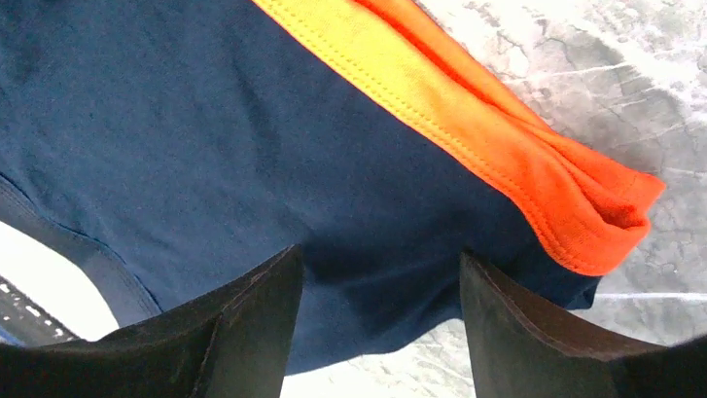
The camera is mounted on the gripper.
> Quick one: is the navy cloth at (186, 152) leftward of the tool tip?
Yes
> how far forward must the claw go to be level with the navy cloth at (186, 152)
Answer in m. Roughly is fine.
0.03 m
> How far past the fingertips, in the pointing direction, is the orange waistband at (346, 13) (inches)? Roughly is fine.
1 in
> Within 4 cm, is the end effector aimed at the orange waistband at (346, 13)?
No
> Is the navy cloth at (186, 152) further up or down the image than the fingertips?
Up
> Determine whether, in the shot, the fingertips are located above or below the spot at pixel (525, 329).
Above
